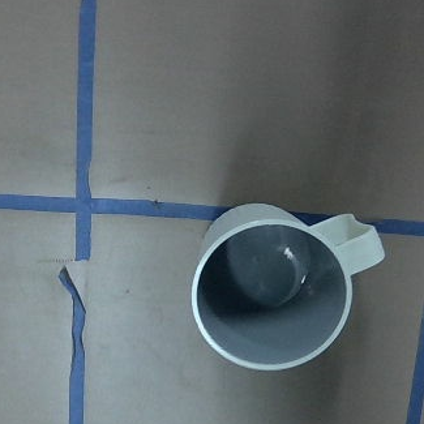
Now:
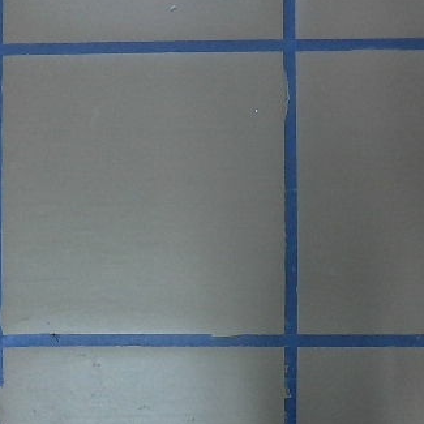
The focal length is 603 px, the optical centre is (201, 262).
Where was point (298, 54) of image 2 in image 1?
out of view
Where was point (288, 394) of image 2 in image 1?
out of view
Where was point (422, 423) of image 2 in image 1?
out of view
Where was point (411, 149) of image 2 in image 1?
out of view
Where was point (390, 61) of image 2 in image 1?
out of view
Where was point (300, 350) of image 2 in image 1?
out of view
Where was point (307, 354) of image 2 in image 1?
out of view
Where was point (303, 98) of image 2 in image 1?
out of view
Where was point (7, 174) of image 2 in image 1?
out of view
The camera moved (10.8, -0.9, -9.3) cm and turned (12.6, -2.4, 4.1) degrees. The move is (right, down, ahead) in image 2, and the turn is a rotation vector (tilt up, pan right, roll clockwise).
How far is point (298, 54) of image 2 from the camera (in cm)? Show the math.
Same point in image 1: out of view, so can't triangulate
Depth by eye: about 48.7 cm
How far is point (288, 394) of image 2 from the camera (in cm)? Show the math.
Same point in image 1: out of view, so can't triangulate
Depth by eye: about 48.8 cm
